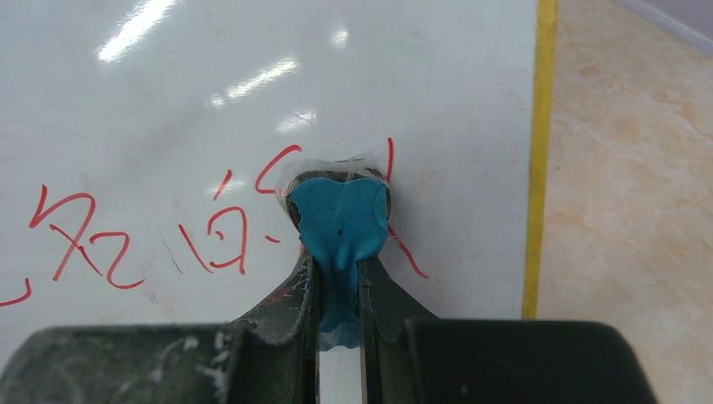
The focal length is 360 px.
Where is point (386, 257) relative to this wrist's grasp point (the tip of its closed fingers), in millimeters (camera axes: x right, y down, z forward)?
(16, 2, 4)

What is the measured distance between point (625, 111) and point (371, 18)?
0.307 metres

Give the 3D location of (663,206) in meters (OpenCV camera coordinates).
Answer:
(0.233, 0.002, 0.273)

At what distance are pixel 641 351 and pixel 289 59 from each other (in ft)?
0.898

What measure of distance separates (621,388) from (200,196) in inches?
5.82

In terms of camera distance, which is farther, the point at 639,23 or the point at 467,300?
the point at 639,23

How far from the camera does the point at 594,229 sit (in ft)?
0.895

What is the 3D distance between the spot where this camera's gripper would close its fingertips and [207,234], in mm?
61

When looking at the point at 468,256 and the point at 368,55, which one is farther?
the point at 468,256

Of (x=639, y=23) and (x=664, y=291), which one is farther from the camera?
(x=639, y=23)

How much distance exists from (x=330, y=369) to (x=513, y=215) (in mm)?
119

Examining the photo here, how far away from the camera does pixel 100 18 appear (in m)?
0.121

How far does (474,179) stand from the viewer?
0.135m

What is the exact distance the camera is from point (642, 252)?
25.9 centimetres

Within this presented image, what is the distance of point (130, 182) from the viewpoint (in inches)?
5.84

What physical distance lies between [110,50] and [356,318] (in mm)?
128

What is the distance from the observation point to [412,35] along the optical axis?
4.71 inches

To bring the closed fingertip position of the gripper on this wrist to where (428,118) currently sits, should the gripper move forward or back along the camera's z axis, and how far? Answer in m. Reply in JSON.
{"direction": "back", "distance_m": 0.020}

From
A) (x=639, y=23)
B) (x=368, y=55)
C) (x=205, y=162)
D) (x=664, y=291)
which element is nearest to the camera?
(x=368, y=55)

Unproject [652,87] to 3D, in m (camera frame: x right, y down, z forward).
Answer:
(0.268, -0.106, 0.325)

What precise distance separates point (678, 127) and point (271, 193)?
34.8cm

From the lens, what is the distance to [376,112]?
0.129 m

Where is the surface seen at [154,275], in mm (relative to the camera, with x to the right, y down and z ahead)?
(-94, 33, 168)

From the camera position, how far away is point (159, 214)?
154mm

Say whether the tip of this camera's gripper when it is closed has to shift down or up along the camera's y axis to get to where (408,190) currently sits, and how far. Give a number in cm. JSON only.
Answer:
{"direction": "up", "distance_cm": 2.6}

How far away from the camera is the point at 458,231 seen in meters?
0.145

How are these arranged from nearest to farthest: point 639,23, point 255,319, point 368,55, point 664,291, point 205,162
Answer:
point 255,319
point 368,55
point 205,162
point 664,291
point 639,23
